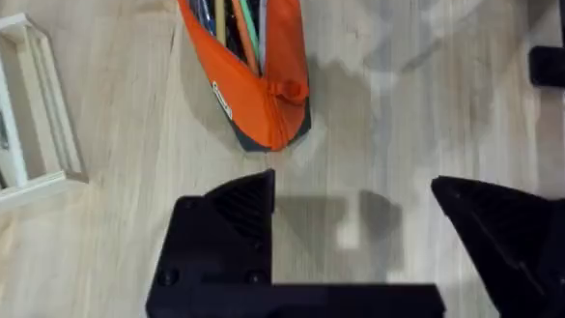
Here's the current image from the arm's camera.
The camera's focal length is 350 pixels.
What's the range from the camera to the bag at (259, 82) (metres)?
From the lens, the bag at (259, 82) is about 0.30 metres away.
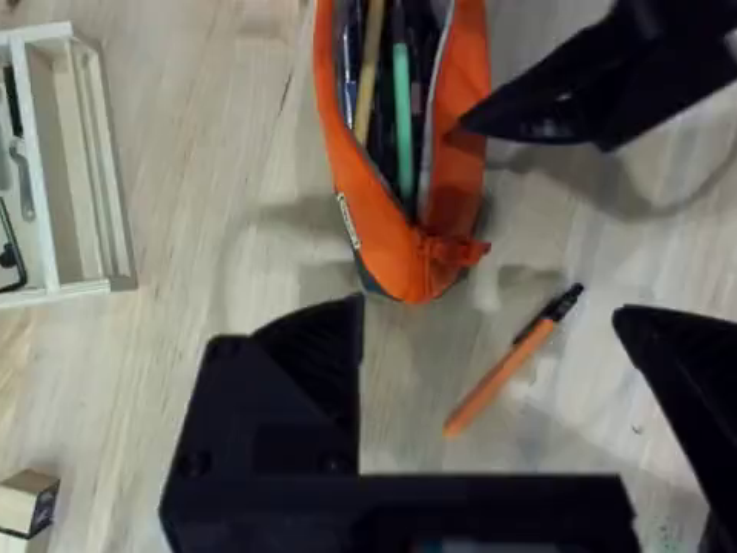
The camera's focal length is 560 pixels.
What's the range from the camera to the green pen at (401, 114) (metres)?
From the lens, the green pen at (401, 114) is about 0.37 metres away.
